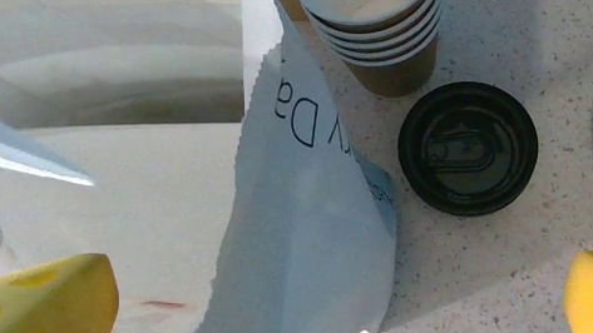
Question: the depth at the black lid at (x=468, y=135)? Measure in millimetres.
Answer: 342mm

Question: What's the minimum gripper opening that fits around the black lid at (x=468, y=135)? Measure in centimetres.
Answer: 8.9cm

